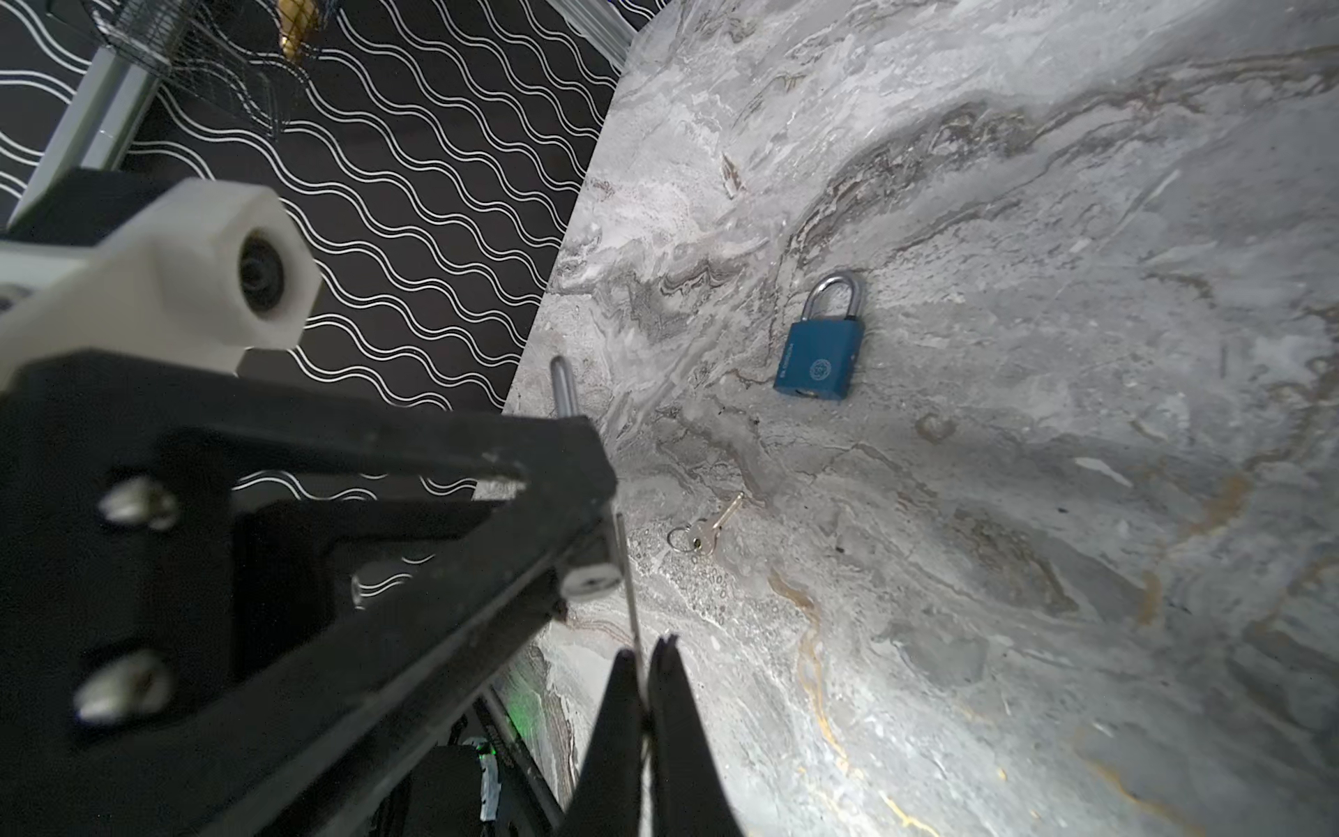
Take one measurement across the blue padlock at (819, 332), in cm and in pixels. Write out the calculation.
Real size ≈ 3.5 cm
Opposite edges: (792, 325), (860, 345)
Apparent size = √((860 - 792)² + (345 - 325)²) = 71 px
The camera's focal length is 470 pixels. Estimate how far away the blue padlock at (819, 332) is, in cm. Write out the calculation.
Depth = focal length × real size / apparent size = 470 × 3.5 / 71 = 23.2 cm
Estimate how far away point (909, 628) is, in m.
0.174
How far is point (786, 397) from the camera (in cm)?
25.0
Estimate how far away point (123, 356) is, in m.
0.066
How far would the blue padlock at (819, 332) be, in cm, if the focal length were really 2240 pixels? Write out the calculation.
Depth = focal length × real size / apparent size = 2240 × 3.5 / 71 = 110.4 cm
